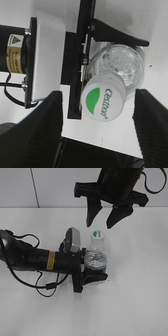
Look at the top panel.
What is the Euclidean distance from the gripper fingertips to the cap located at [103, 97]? 1.8cm.
